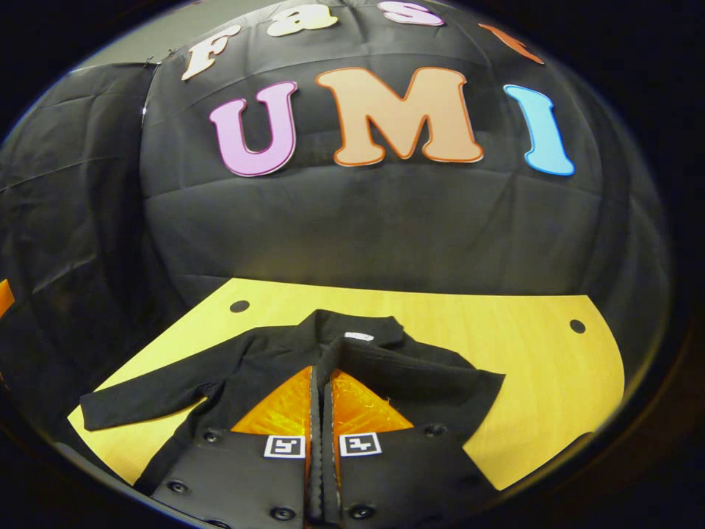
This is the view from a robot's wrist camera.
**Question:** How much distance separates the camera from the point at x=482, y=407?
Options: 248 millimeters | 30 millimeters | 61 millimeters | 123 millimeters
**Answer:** 248 millimeters

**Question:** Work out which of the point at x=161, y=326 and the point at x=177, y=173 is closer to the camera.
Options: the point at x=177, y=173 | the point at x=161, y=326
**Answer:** the point at x=177, y=173

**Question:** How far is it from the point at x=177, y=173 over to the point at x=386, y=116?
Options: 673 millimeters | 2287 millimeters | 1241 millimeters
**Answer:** 673 millimeters

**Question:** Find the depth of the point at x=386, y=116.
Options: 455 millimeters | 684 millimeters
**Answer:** 455 millimeters

